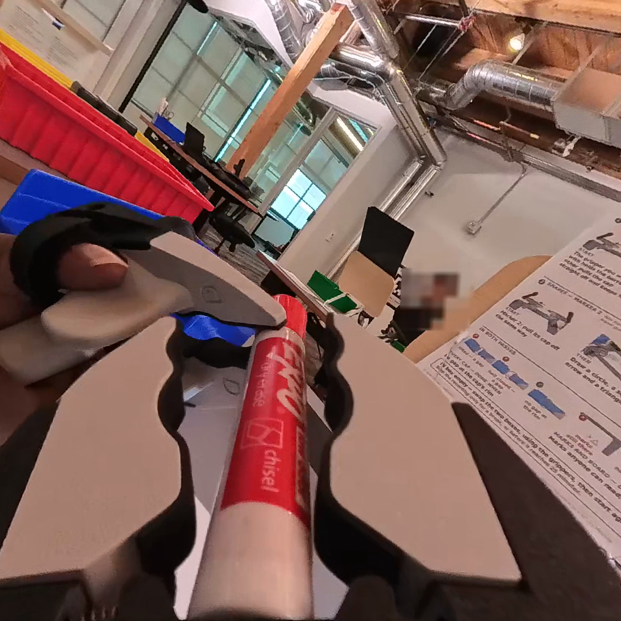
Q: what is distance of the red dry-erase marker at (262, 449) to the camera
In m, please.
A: Around 0.076 m.
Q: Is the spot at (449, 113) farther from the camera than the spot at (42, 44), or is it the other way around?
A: The spot at (449, 113).
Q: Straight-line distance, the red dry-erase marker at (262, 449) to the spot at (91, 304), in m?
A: Around 0.091 m.
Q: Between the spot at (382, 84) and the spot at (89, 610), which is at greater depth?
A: The spot at (382, 84).
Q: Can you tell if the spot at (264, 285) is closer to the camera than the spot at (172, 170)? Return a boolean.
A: False
